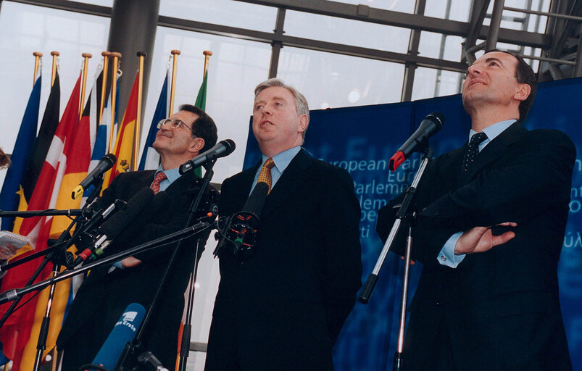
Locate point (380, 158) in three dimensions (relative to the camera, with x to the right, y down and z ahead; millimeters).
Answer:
(528, -160, 3635)

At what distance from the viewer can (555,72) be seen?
6.81 m

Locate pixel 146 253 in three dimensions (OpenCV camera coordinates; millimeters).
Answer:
(-632, 297, 2711)

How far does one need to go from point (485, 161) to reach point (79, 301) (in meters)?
1.84

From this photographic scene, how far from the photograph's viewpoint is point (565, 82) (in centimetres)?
296

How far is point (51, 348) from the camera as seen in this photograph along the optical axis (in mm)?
4215

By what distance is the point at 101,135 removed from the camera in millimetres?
5035

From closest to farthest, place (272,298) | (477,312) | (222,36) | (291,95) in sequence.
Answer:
(477,312)
(272,298)
(291,95)
(222,36)

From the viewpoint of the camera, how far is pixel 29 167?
5.06m

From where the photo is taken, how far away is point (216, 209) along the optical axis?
2.34m

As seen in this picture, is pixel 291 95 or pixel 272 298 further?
pixel 291 95

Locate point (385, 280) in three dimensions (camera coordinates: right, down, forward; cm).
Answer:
(53, 53, 344)

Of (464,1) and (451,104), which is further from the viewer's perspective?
(464,1)

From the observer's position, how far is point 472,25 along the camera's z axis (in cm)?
711

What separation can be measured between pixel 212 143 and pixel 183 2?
13.5 feet

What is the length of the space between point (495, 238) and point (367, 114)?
1.94 metres

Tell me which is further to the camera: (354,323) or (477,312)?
(354,323)

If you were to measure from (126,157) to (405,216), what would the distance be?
3.48 meters

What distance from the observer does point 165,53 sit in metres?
6.89

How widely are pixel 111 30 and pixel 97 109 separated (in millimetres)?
1669

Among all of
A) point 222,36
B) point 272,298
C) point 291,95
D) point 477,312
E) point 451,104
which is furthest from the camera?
point 222,36

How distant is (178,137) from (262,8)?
424 centimetres

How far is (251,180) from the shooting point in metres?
2.68
